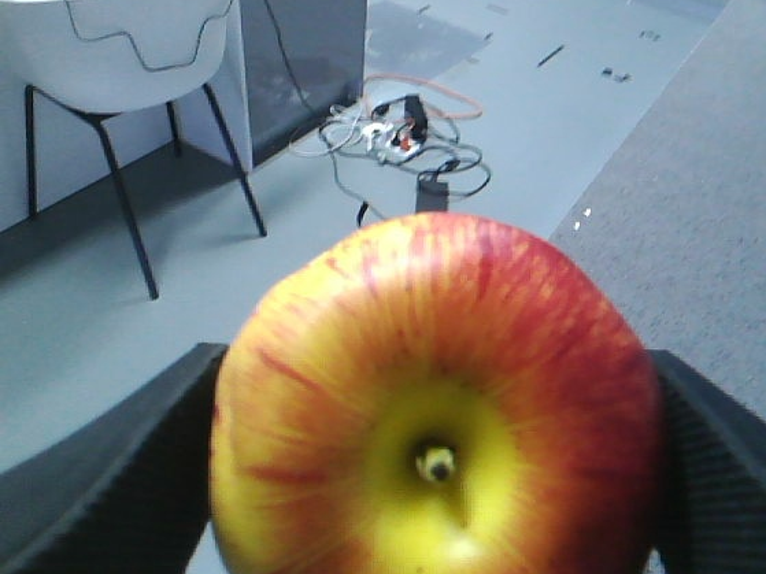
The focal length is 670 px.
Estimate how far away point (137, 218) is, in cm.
195.9
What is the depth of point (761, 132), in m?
0.981
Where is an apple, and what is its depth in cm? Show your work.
Pixel: (440, 402)
Opposite edges: (217, 394), (659, 394)
Size in pixels = 659 − 217 = 442 px
Real size ≈ 6.7 cm
Depth = focal length × real size / size in pixels = 670 × 6.7 / 442 = 10.2 cm
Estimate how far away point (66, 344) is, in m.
1.603
